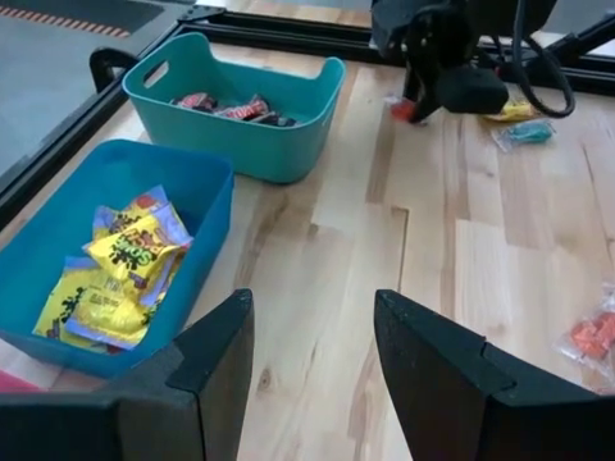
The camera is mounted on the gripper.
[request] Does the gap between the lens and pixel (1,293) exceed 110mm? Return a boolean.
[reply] true
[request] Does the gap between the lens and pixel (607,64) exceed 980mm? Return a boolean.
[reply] false
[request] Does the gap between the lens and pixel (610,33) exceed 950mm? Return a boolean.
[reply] false
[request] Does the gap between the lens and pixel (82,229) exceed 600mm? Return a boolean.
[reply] false
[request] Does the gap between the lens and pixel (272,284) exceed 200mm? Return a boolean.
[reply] true
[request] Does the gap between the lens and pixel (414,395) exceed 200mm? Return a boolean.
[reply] false
